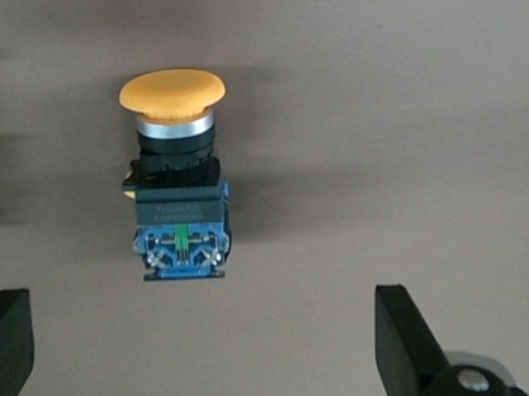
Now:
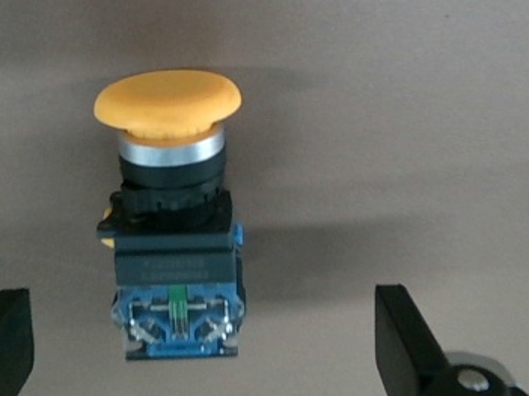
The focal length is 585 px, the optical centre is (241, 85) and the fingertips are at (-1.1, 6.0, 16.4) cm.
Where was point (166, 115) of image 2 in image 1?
[171, 102]
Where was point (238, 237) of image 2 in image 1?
[224, 190]
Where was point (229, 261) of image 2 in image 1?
[218, 207]
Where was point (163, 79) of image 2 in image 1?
[168, 76]
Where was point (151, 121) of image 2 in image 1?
[161, 106]
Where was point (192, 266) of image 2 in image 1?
[191, 211]
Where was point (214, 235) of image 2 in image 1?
[207, 188]
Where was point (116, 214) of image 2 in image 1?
[136, 174]
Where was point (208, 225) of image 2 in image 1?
[202, 181]
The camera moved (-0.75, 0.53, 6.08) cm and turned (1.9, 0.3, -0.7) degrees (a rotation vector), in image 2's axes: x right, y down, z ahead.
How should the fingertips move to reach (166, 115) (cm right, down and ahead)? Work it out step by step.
Same point in image 1: (171, 102)
Lens distortion: small
With the camera's turn undone = (171, 102) rotated by (-1.9, -0.3, 0.7) degrees = (167, 121)
Disparity in y = 121 - 115 = 6 px, too small to triangulate
Depth ≈ 15.2 cm
Right of the camera = (x - centre x) * depth / focal length = (166 - 241) * 15.2 / 585 = -1.9 cm
Down from the camera = (y - centre y) * depth / focal length = (115 - 85) * 15.2 / 585 = 0.8 cm
Offset = (right, down, depth) - fingertips = (-1.9, 0.8, 15.2) - (-1.1, 6.0, 16.4) = (-0.8, -5.2, -1.2) cm
Would the fingertips close on that exact spot? no
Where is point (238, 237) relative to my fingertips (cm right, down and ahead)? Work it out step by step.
Same point in image 1: (224, 190)
Lens distortion: small
With the camera's turn undone = (224, 190) rotated by (-1.9, -0.3, 0.7) degrees = (219, 210)
Disparity in y = 210 - 237 = -27 px
Pixels from centre = 210 - 85 = 125 px
Depth = (focal length * move down - pixels from centre * move ahead) / disparity = (585 * 0.53 - 125 * 6.08) / (-27) = (310.05 - 760) / (-27) = -449.95 / (-27) = 16.7 cm
Right of the camera = (x - centre x) * depth / focal length = (238 - 241) * 16.7 / 585 = -0.1 cm
Down from the camera = (y - centre y) * depth / focal length = (237 - 85) * 16.7 / 585 = 4.3 cm
Offset = (right, down, depth) - fingertips = (-0.1, 4.3, 16.7) - (-1.1, 6.0, 16.4) = (1.0, -1.7, 0.3) cm
Would the fingertips close on that exact spot? maybe
